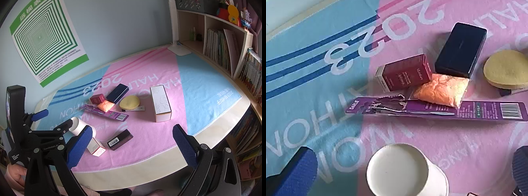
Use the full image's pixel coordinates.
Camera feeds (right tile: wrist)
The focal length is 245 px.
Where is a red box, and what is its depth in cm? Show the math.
Location: (404, 72)
Opposite edges: (375, 83), (429, 67)
Span in pixels = √((429 − 375)² + (83 − 67)²) = 56 px
Actual span ≈ 7.6 cm
Depth = focal length × actual span / span in pixels = 245 × 7.6 / 56 = 33.2 cm
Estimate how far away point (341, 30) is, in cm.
43.7
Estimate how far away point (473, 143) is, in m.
0.275
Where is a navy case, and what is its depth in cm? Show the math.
Location: (462, 49)
Opposite edges: (444, 44), (478, 57)
Span in pixels = √((478 − 444)² + (57 − 44)²) = 36 px
Actual span ≈ 5.1 cm
Depth = focal length × actual span / span in pixels = 245 × 5.1 / 36 = 34.7 cm
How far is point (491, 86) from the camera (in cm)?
31.4
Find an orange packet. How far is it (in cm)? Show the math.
Location: (441, 90)
Opposite edges: (421, 85), (464, 93)
Span in pixels = √((464 − 421)² + (93 − 85)²) = 44 px
Actual span ≈ 5.5 cm
Depth = focal length × actual span / span in pixels = 245 × 5.5 / 44 = 30.6 cm
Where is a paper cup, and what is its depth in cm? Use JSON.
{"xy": [408, 180], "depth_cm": 18.2}
